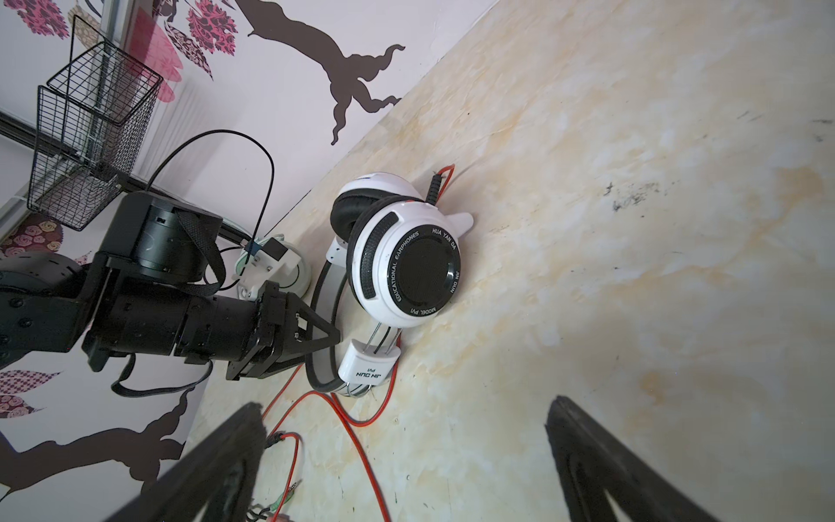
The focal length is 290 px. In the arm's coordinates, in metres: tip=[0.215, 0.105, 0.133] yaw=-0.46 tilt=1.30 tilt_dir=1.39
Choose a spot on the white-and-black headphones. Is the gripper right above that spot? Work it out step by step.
White-and-black headphones: pixel (407, 266)
Where the gripper would land: (561, 455)
Offset right in the image ≈ -0.043 m
Offset up in the image ≈ 0.107 m
Image right, in the arm's axes = (cos(yaw), sin(yaw)) = (cos(-0.46), sin(-0.46)) = (0.896, -0.444)
Image up, in the arm's axes = (-sin(yaw), cos(yaw)) = (0.444, 0.896)
Move = offset right * image right + offset up * image up = -0.043 * (0.896, -0.444) + 0.107 * (0.444, 0.896) = (0.009, 0.115) m
New position = tip + move = (0.215, 0.105) + (0.009, 0.115) = (0.224, 0.220) m
Length of the move = sqrt(0.009^2 + 0.115^2) = 0.115 m
Lined up (within 0.02 m)? 0.115 >= 0.02, so no
